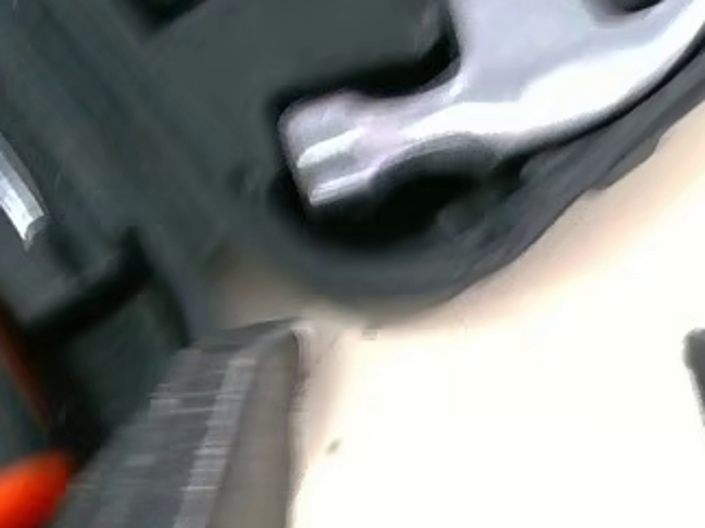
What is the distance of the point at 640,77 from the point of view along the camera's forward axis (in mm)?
159

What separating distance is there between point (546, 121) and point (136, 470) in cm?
11.0

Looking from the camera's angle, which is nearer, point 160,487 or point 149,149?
point 160,487

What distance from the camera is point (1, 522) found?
149mm

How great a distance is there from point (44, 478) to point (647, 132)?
0.124 meters

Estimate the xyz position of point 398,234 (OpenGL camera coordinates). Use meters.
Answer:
(0.009, 0.005, -0.160)

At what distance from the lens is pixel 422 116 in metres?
0.159

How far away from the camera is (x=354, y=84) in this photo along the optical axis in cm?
16.3

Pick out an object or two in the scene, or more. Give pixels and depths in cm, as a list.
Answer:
- hammer [516, 66]: 16.1 cm

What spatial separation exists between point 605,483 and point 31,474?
0.098 metres

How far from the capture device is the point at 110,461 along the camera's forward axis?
0.074 meters

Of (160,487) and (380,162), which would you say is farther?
(380,162)

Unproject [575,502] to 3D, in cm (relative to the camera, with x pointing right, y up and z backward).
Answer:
(3.9, -4.1, -14.5)

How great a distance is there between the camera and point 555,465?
0.483 feet

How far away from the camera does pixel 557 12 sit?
162mm

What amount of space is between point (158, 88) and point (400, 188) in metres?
0.047

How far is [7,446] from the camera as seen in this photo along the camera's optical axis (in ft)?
0.488
